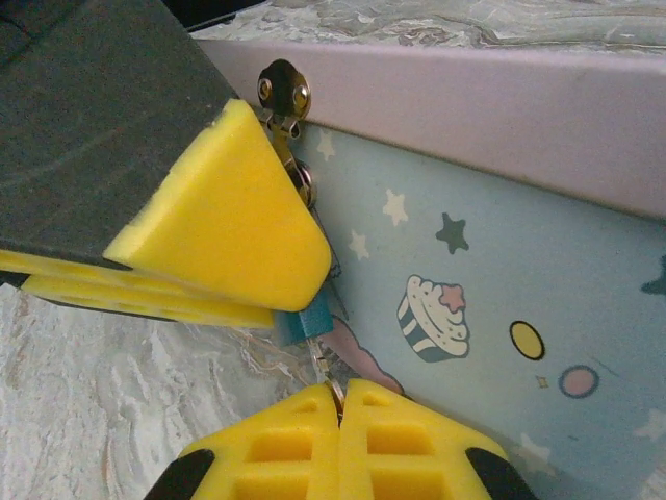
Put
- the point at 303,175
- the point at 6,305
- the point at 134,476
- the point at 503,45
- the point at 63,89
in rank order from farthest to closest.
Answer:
the point at 503,45 → the point at 6,305 → the point at 134,476 → the point at 303,175 → the point at 63,89

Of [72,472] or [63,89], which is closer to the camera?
[63,89]

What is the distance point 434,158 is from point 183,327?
18.6 centimetres

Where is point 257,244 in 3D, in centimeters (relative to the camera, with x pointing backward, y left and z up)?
(-7.4, 1.4, 0.1)

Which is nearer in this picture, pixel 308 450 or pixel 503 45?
pixel 308 450

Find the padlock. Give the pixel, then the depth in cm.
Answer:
(309, 326), 9.3 cm

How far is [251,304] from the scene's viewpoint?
0.252 feet

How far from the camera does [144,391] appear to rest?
19.6 cm

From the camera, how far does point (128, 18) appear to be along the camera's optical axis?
2.66 inches

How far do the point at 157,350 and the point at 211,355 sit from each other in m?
0.03

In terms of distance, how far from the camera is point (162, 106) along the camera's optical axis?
0.217 ft

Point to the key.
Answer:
[317,355]

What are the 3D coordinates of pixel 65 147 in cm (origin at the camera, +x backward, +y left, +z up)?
(-6.1, 4.1, 1.6)

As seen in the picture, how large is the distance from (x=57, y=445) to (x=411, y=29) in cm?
41.8

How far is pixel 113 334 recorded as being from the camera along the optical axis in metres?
0.22

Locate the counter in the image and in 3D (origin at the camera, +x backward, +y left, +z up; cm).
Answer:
[95,396], at (-20.0, 11.9, -7.3)

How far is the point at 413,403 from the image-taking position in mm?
79

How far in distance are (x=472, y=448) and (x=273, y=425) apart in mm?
34

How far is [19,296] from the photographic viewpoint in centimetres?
26.7

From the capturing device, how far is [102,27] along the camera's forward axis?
2.59 inches
